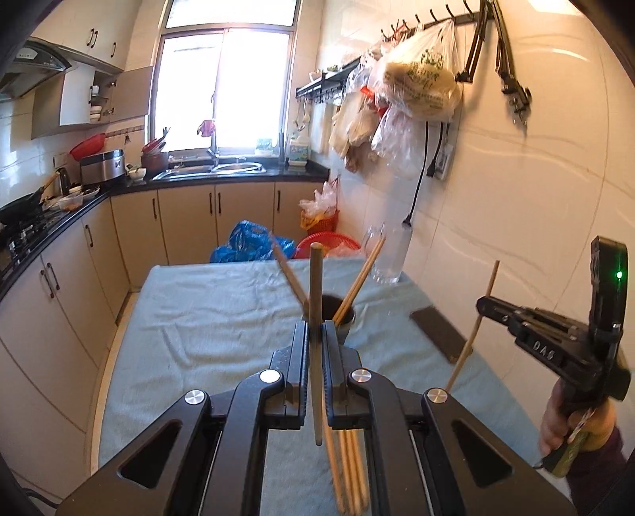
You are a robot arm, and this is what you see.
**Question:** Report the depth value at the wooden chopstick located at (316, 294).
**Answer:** It's 4.5 in away.

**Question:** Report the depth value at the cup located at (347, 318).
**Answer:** It's 14.6 in away.

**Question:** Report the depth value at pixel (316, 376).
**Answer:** It's 4.9 in away.

